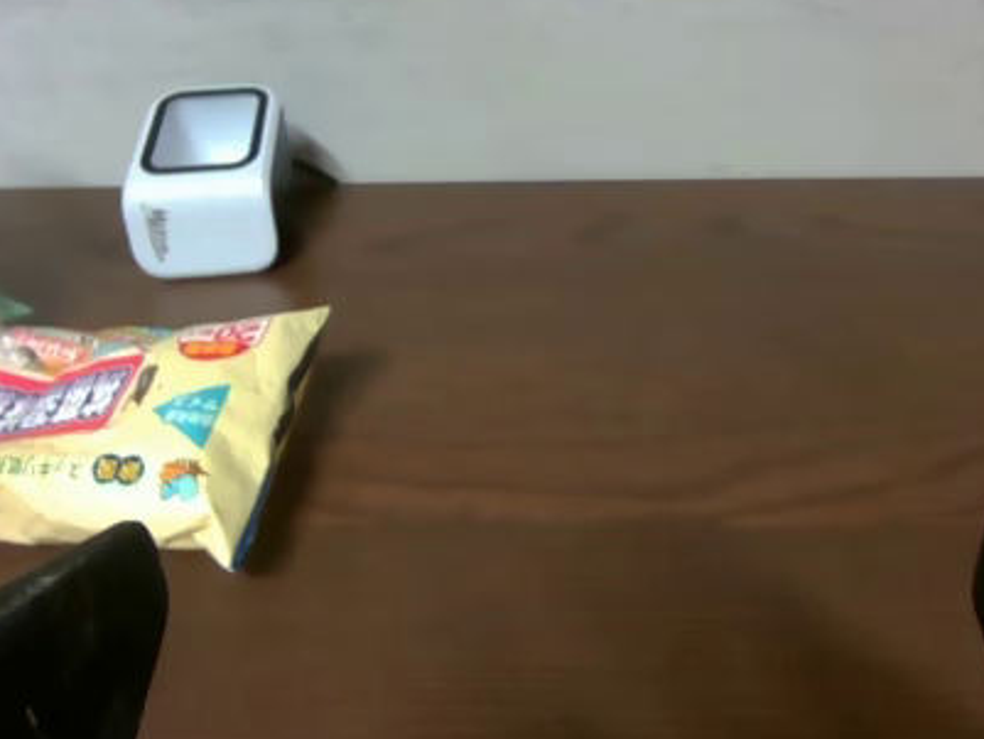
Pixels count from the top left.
Operator: How far must the end effector move forward until its tips are level with the yellow snack bag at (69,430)?
Robot: around 19.0 centimeters
Operator: What lateral offset do the fingertips have to make up to be aligned with the yellow snack bag?
Robot: left 19.3 centimeters
